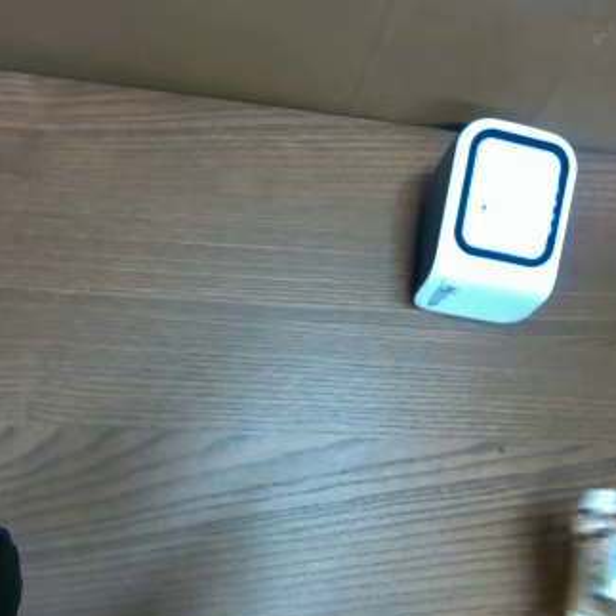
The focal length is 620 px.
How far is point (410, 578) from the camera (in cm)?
41.9
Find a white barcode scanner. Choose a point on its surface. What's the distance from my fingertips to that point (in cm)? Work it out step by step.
Where the fingertips would meet: pixel (330, 564), depth ≈ 9.5 cm
White barcode scanner: pixel (496, 203), depth ≈ 41.7 cm
Ahead = object depth - fingertip depth = 41.7 - 9.5 = 32.2 cm
Right of the fingertips ≈ 10.9 cm
Down from the fingertips ≈ -12.9 cm
Distance = √(ahead² + right² + down²) = √(32.2² + 10.9² + (-12.9)²) = 36.4 cm
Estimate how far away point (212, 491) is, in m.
0.406
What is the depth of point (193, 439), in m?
0.412
